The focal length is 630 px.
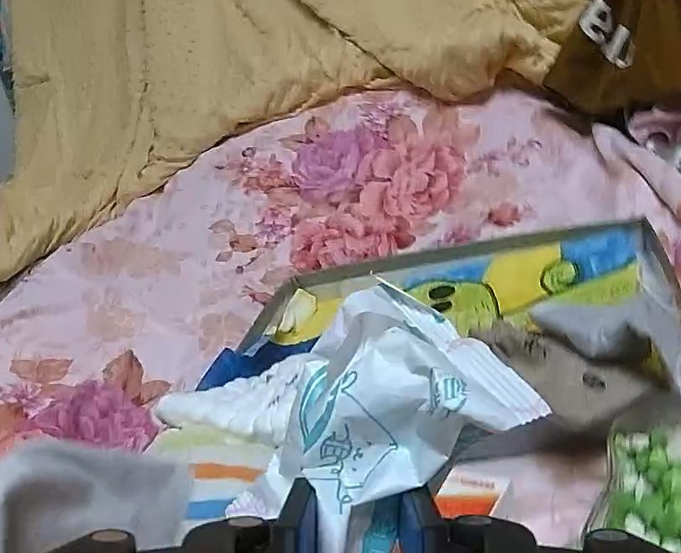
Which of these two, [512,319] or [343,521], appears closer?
[343,521]

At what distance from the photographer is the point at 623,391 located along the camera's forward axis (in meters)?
0.303

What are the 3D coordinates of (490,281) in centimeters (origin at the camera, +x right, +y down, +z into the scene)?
(13.7, 0.3, 55.9)

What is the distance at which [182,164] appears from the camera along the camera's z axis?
0.930 meters

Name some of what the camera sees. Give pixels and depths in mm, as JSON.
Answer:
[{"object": "pink floral bedspread", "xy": [199, 284], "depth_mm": 722}]

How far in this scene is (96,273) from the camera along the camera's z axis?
0.693 meters

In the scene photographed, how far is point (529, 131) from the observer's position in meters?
0.775

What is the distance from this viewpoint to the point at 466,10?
0.890 meters

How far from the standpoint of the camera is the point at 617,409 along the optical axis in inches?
11.68

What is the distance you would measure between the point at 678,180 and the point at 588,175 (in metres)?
0.146

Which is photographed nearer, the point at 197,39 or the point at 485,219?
the point at 485,219

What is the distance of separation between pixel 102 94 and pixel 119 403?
0.779 metres

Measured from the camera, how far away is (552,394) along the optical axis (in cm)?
32.0

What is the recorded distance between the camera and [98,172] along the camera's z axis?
979 millimetres

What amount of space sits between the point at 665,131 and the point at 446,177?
0.279 metres

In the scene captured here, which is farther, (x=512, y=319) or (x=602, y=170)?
(x=602, y=170)

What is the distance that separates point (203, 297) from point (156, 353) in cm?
14.7

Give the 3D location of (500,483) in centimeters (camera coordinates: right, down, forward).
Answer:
(8.5, 10.9, 30.9)
